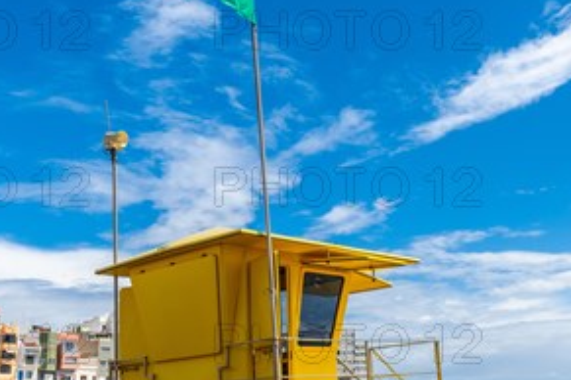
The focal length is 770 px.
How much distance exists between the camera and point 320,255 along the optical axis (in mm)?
11205

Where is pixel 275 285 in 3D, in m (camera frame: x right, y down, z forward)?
(-0.11, 1.18, 9.47)

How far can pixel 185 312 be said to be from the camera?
434 inches

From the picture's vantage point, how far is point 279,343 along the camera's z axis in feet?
30.2

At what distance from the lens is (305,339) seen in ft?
35.4

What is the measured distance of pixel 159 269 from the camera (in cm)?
1154

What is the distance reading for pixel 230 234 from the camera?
33.7 ft

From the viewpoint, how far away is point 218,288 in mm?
10577

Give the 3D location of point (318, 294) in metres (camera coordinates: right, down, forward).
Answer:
(0.50, 1.56, 11.33)

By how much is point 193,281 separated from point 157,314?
93cm

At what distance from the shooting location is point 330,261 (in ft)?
37.1

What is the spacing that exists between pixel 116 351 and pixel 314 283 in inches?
129

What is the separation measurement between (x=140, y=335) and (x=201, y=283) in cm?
175

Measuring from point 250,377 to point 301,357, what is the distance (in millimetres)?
1002

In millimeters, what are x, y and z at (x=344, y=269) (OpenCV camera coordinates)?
(892, 1212, 11550)

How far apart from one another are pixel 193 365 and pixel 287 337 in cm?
166

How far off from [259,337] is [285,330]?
374 millimetres

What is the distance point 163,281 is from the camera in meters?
11.4
